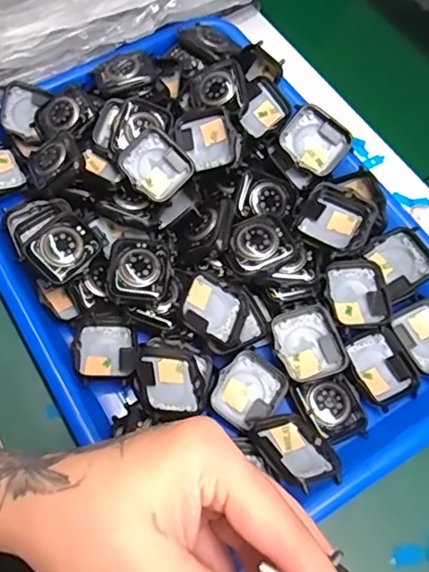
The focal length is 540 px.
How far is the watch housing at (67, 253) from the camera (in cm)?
32.5
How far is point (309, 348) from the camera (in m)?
0.317
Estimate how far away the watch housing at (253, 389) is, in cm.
31.5
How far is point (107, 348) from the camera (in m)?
0.317
